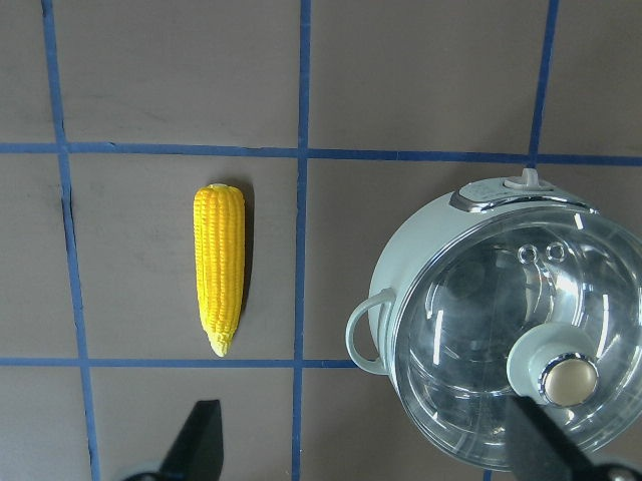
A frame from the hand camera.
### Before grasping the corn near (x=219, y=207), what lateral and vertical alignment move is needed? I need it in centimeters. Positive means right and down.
(-11.1, -6.0)

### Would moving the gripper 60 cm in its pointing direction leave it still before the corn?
No.

